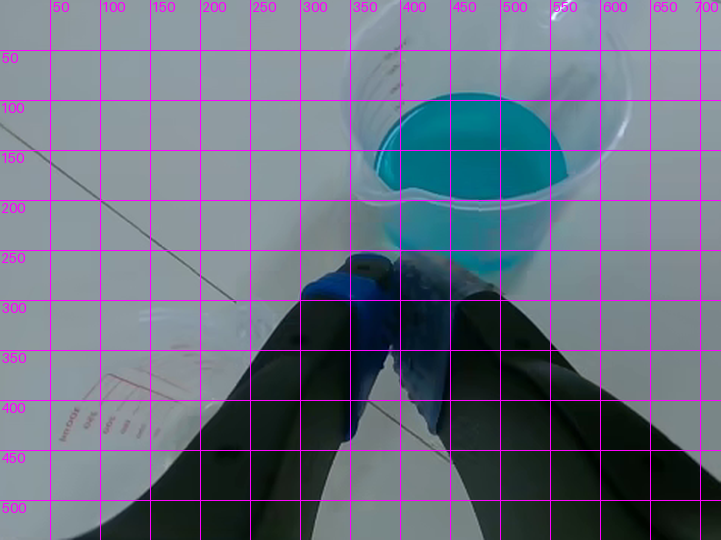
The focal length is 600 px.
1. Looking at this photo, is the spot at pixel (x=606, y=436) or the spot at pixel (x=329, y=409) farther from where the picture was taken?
the spot at pixel (x=329, y=409)
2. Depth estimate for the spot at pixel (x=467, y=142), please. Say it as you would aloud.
ten inches
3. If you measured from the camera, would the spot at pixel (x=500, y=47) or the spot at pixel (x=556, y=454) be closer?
the spot at pixel (x=556, y=454)
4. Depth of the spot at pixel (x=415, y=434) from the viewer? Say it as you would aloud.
nine inches
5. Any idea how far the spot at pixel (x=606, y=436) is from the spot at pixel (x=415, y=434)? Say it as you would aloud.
seven inches
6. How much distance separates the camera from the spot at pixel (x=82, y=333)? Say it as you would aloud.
eleven inches
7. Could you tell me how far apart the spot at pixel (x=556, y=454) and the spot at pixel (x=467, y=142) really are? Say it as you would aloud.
eight inches
